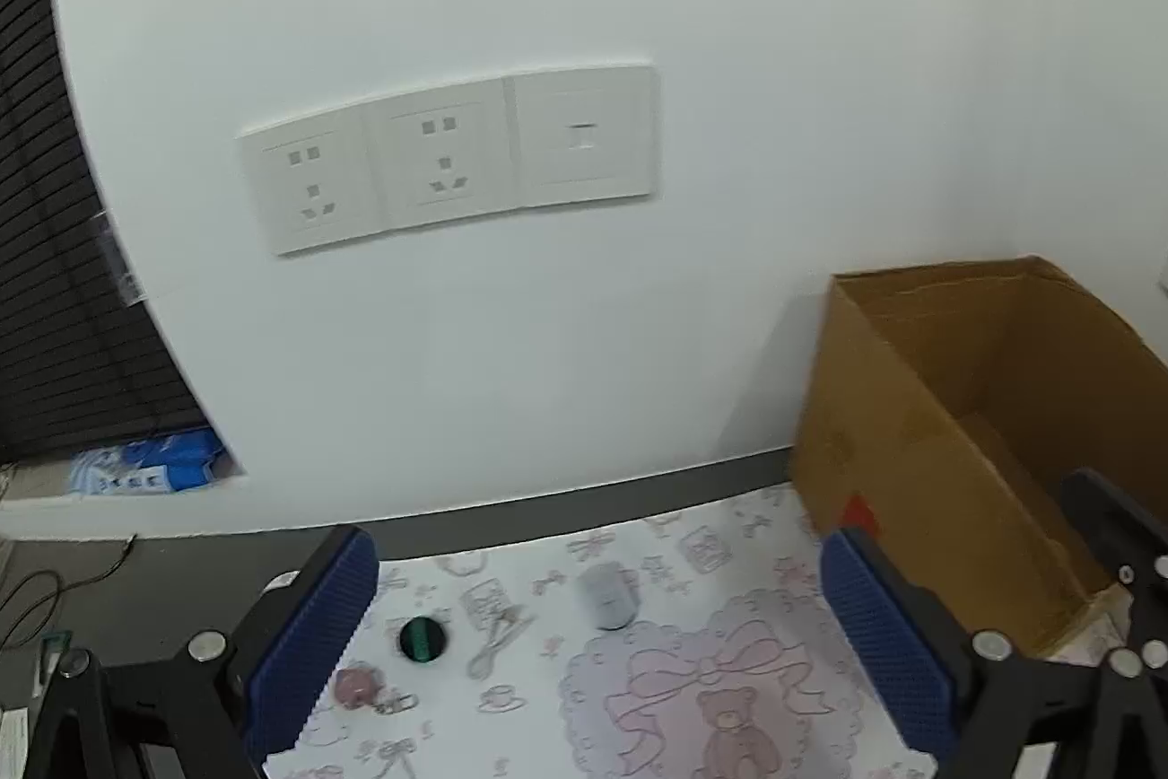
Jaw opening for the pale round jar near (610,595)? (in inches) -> It measures about 1.8 in.
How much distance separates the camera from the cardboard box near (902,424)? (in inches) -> That's 12.3 in.
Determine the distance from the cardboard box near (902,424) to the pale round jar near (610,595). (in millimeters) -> It's about 260 mm.
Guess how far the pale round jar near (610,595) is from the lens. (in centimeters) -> The pale round jar near (610,595) sits about 42.2 cm away.
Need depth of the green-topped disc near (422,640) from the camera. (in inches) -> 15.4 in, roughly.
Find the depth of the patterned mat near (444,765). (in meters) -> Its depth is about 0.320 m.
